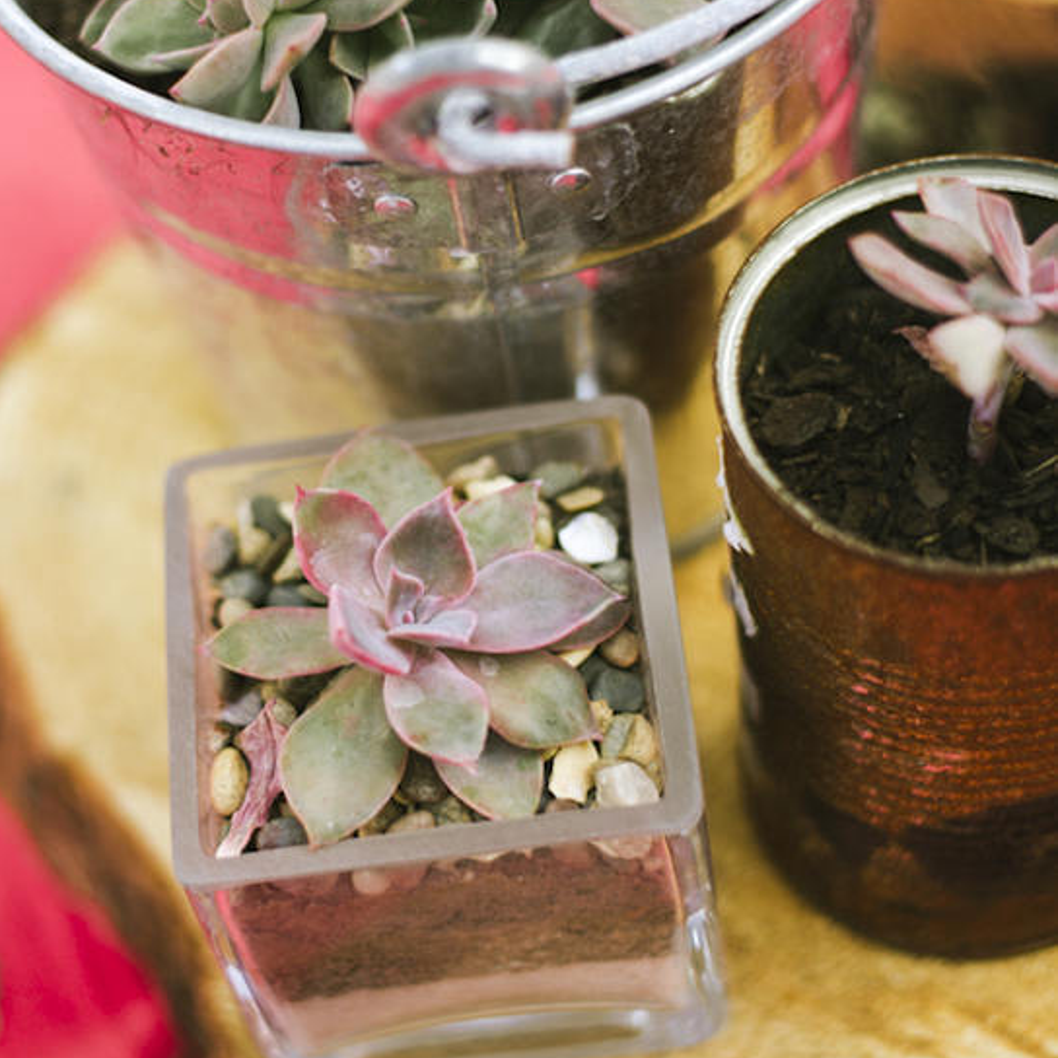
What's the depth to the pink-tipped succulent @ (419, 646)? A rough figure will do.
42 centimetres

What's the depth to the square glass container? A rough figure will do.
43 centimetres

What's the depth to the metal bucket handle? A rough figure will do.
36 centimetres

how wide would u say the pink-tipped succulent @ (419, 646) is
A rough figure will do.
6 centimetres

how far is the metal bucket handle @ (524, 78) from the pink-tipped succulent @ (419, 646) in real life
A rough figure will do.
10 centimetres

